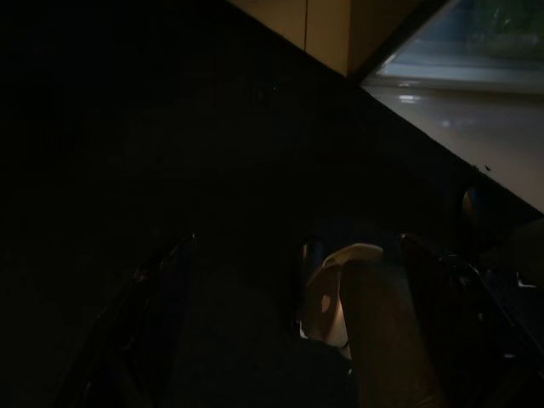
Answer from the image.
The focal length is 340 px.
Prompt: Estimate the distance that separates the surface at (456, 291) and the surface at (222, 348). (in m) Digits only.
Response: 0.580

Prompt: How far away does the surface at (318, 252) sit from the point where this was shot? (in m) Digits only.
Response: 0.603

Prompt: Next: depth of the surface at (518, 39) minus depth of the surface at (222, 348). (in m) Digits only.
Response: -0.108

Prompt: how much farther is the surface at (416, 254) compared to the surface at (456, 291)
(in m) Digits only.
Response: 0.022

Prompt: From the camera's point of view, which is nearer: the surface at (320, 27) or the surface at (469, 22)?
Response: surface at (469, 22)

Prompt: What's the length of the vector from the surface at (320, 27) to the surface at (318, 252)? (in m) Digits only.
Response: 0.410

